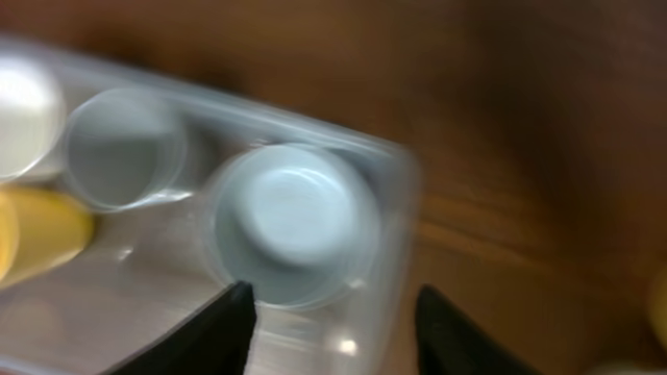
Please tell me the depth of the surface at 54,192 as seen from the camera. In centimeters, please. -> 26.4 centimeters
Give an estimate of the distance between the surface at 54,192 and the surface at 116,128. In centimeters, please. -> 8.8 centimeters
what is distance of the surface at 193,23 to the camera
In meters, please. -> 0.306 meters
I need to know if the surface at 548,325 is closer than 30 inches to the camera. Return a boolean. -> True
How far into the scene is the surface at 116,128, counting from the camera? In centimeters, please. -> 23.2 centimeters
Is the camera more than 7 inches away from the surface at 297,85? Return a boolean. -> True
